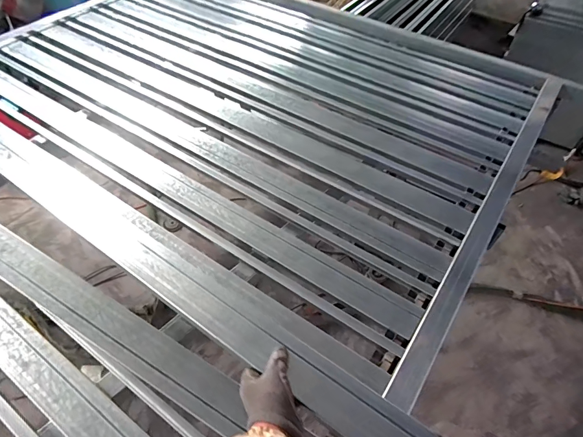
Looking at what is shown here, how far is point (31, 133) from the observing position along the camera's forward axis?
3.713ft

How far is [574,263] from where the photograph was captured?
1.977 m

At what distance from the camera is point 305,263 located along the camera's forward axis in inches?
32.03

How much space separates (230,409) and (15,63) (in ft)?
5.022

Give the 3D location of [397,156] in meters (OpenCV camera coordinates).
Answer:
(0.310, -0.179, 1.097)

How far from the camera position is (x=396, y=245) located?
33.50 inches

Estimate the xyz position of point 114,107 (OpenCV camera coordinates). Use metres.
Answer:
(-0.575, -0.356, 1.227)

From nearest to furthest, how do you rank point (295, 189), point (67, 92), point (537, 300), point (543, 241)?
point (295, 189) < point (67, 92) < point (537, 300) < point (543, 241)

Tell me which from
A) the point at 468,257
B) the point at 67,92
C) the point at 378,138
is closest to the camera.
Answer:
the point at 468,257

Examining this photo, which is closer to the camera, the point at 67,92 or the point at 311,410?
the point at 311,410

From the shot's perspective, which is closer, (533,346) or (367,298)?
(367,298)

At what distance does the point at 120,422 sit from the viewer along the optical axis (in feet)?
1.941

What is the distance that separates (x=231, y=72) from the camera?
4.637ft

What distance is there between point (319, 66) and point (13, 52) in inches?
46.22

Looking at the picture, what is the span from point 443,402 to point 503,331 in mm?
488

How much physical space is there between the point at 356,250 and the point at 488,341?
1.129 meters

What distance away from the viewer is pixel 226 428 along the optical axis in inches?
22.77

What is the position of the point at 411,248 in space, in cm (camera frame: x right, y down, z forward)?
(27.6, 7.1, 84.6)

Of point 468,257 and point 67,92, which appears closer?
point 468,257

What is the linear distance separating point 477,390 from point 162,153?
1.441 m

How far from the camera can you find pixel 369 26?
196.0 centimetres

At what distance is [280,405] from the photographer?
0.438 metres

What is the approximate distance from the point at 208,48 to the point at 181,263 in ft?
4.044
